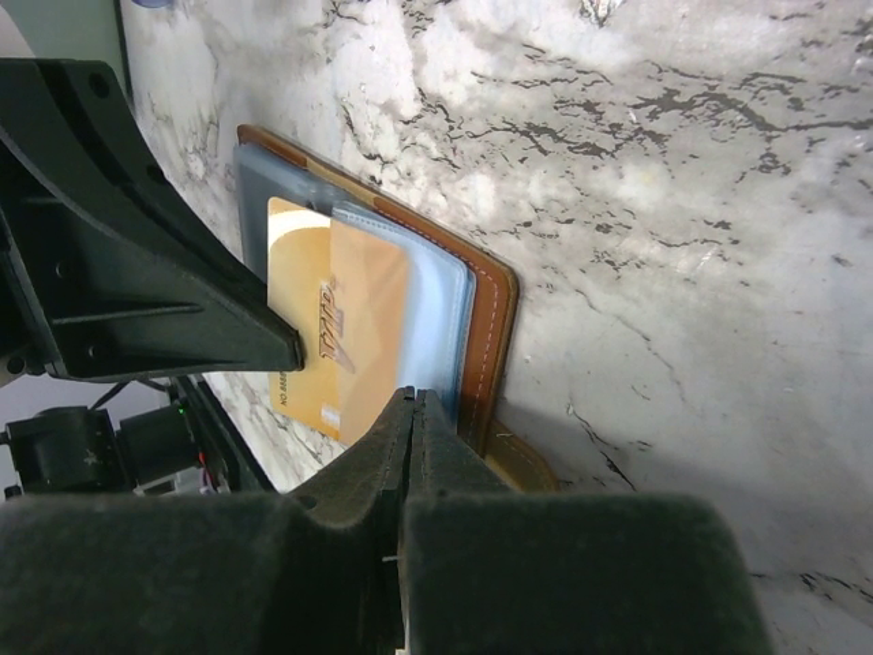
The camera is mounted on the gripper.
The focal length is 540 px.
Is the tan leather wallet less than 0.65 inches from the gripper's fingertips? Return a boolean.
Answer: False
